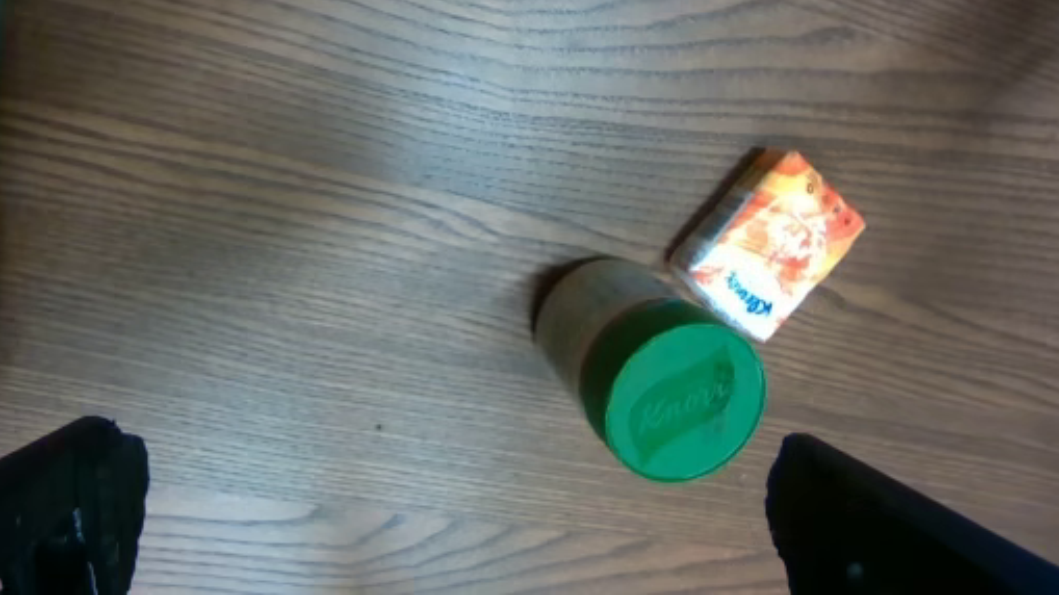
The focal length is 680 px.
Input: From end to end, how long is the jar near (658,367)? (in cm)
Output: 9.9 cm
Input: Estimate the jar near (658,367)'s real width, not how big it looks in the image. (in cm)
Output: 5.9 cm
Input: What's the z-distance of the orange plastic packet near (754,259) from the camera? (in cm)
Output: 30.7 cm
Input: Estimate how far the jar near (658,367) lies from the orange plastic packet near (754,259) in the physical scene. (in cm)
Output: 9.6 cm
